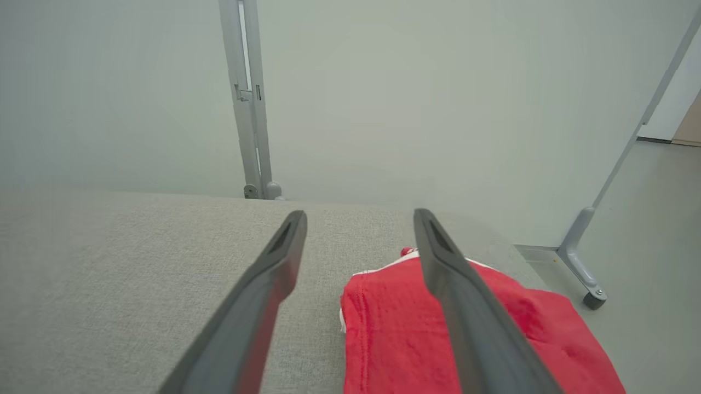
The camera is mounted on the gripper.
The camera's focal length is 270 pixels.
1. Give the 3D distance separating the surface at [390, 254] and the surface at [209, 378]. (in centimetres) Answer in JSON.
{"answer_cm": 31.0}
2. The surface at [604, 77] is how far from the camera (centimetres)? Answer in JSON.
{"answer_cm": 57.0}
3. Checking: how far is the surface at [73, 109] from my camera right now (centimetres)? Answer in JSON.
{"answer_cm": 60.1}
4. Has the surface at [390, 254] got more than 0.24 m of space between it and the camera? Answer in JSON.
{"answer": true}
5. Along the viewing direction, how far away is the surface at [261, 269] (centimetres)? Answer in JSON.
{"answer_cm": 7.9}
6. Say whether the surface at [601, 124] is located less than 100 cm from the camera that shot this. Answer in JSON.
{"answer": true}
